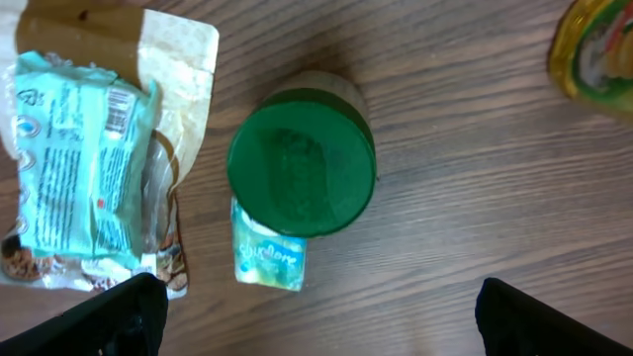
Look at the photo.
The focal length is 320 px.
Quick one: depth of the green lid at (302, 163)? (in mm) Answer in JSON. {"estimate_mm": 136}
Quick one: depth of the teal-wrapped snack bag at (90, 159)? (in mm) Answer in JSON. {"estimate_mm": 196}
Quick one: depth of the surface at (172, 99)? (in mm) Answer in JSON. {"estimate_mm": 207}
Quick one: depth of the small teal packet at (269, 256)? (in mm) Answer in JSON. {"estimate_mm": 234}
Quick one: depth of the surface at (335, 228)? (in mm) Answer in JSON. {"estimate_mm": 149}
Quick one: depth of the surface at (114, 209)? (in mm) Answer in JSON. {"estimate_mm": 197}
